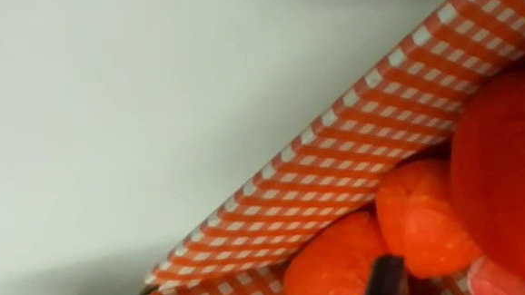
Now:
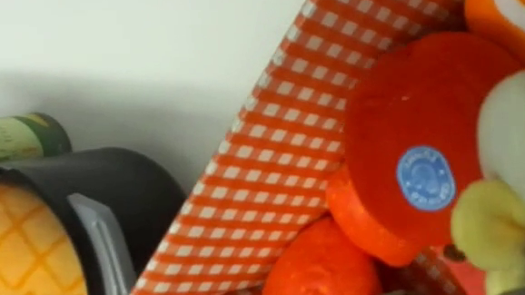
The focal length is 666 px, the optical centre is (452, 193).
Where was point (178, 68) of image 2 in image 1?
[200, 218]
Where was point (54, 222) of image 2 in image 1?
out of view
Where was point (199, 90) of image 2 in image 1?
hidden
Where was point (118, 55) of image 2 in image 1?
[139, 224]
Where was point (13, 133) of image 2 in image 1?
out of view
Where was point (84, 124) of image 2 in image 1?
out of view
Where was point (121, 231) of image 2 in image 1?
out of view
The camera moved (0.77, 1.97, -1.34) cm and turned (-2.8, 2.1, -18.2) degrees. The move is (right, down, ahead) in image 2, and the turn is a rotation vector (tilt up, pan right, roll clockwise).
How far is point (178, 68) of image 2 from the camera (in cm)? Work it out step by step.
Same point in image 1: (200, 218)
Lens distortion: small
Without the rotation = (200, 218) rotated by (2.8, -2.1, 18.2) degrees = (182, 101)
Parallax in y = 101 − 68 = 33 px
Pixels from centre = 101 − 193 = -92 px
Depth = (focal length × move down − pixels from centre × move ahead) ÷ parallax = (666 × 1.97 − (-92) × (-1.34)) ÷ 33 = (1312.02 − 123.28) ÷ 33 = 1188.74 ÷ 33 = 36.0 cm
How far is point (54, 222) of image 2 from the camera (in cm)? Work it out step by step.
Same point in image 1: out of view, so can't triangulate
Estimated depth ≈ 30.3 cm
